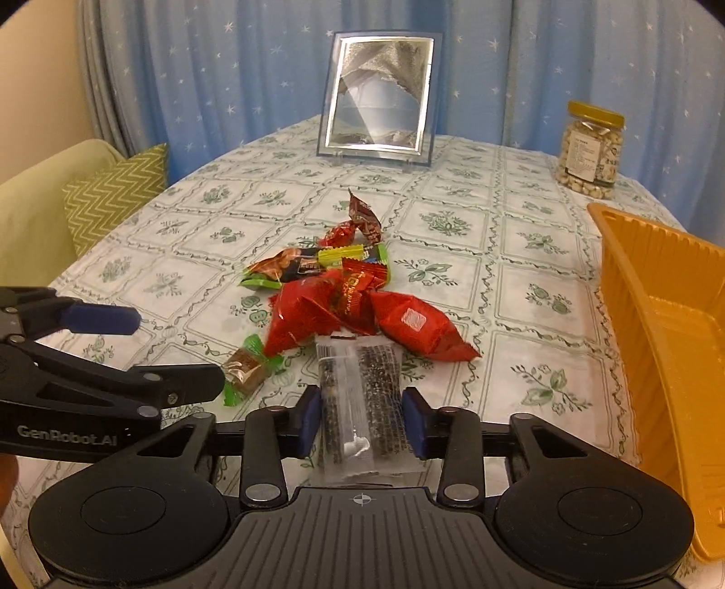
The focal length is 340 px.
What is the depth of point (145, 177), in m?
0.759
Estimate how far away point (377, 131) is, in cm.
43.0
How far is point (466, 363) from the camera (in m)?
0.191
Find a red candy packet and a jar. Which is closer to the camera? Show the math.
Red candy packet: at (411, 321), depth ≈ 17.7 cm
Jar: at (592, 137), depth ≈ 34.7 cm
Depths: 17.7 < 34.7
Closer: red candy packet
